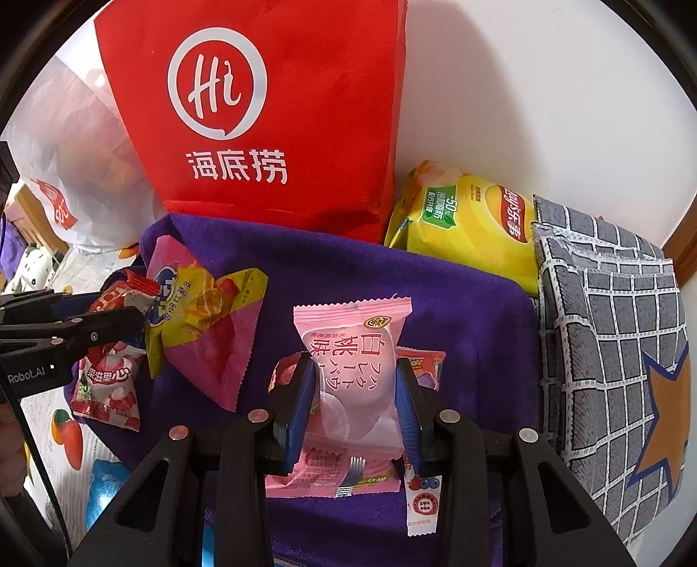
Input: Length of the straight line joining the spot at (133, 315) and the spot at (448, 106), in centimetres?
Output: About 29.9 centimetres.
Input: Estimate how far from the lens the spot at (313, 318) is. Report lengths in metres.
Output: 0.120 metres.
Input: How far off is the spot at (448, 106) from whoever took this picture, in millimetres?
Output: Close to 194 millimetres.
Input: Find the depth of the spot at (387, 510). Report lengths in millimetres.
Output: Estimated at 122 millimetres.
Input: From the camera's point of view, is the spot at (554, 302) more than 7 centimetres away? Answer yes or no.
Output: Yes
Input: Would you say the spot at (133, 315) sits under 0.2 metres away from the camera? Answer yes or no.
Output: Yes
